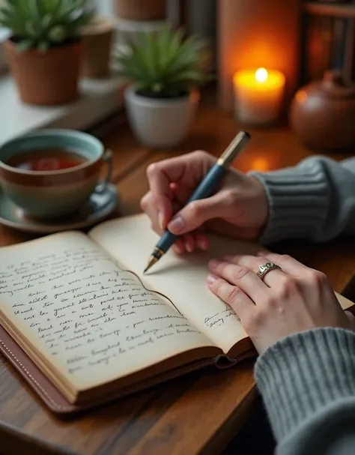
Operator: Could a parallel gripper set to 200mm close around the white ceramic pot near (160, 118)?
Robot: Yes.
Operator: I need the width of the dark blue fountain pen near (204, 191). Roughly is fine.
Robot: 13mm.
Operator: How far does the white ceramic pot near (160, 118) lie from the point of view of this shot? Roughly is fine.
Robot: 1167mm.
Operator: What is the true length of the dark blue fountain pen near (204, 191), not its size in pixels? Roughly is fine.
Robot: 159mm.
